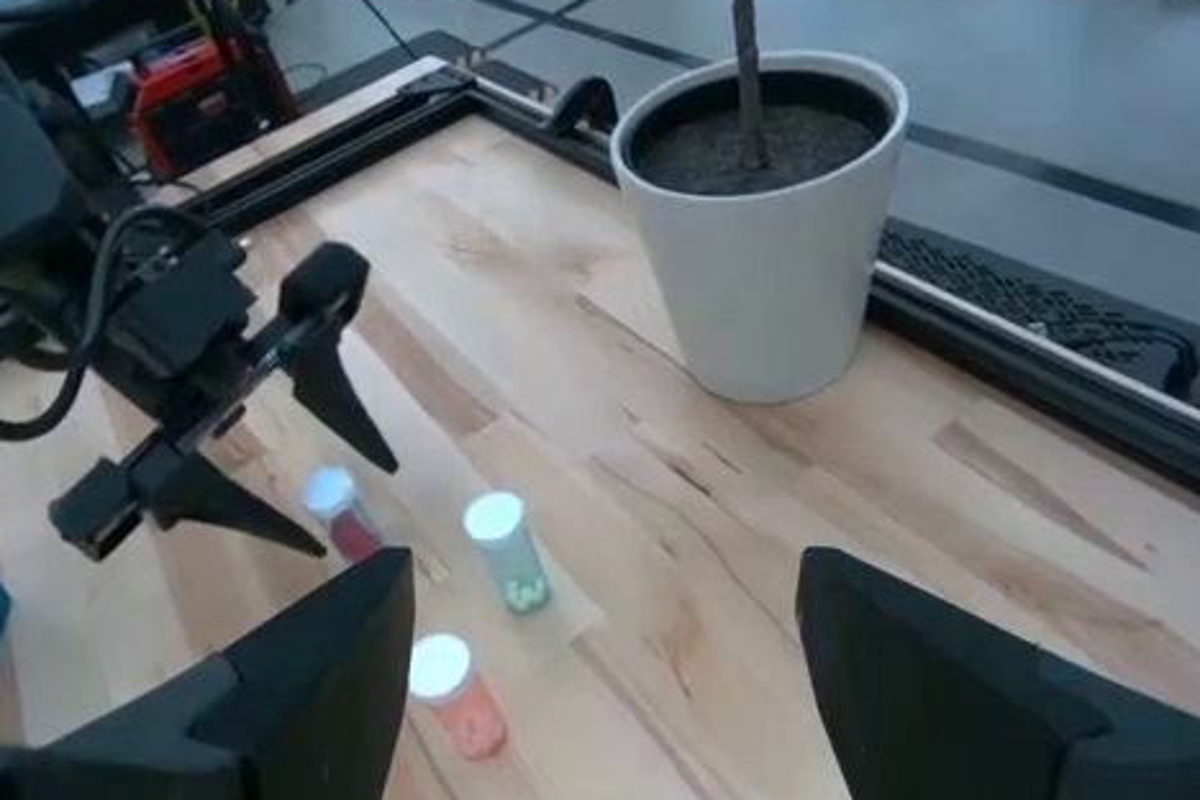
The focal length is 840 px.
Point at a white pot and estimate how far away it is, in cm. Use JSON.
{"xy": [760, 257], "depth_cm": 36.7}
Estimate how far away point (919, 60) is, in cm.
240.4
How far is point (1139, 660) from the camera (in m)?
0.315
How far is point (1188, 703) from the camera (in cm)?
30.0
